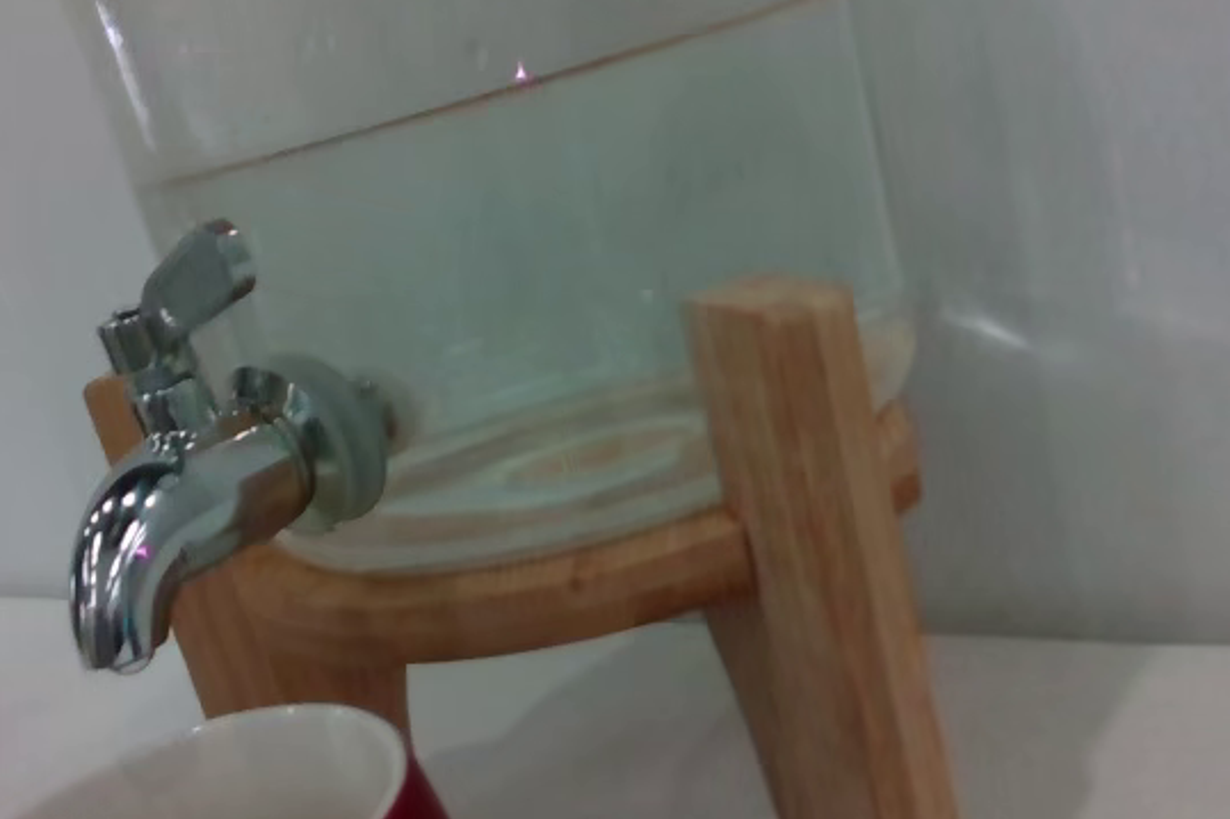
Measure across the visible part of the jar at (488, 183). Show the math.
Actual span ≈ 13.8 cm
Endpoints: (155, 246), (866, 113)
Span in the image = √((866 - 155)² + (246 - 113)²) = 723 px
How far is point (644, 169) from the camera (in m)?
0.237
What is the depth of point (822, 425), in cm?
20.8
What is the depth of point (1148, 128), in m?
0.322
